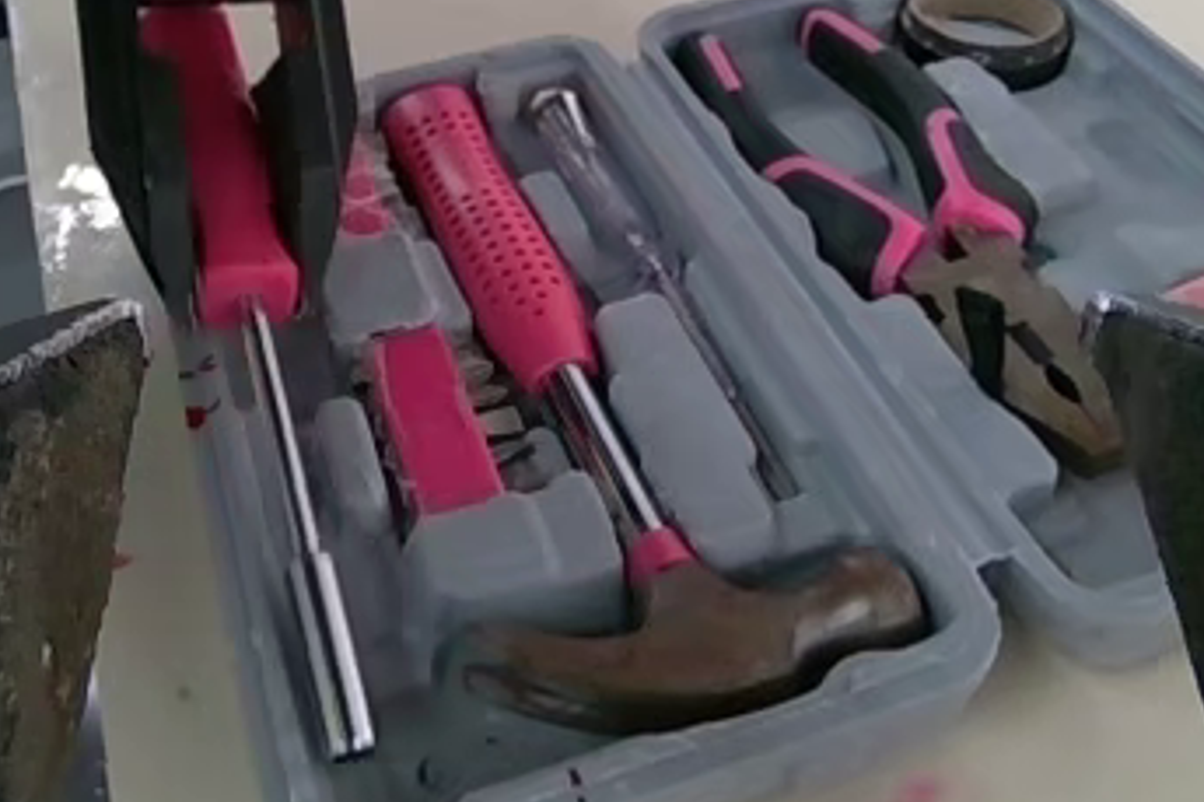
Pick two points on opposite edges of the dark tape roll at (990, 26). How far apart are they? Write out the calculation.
Real span ≈ 4.2 cm
Edge pixels: (904, 0), (1068, 51)
Span in pixels = √((1068 − 904)² + (51 − 0)²) = 172 px
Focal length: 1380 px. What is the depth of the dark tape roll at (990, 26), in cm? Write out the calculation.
Depth = focal length × real span / span in pixels = 1380 × 4.2 / 172 = 33.7 cm
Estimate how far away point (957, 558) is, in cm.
23.0
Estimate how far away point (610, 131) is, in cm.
32.8
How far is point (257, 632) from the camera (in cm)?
23.1
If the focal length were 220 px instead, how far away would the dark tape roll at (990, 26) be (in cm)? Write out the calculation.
Depth = focal length × real span / span in pixels = 220 × 4.2 / 172 = 5.4 cm
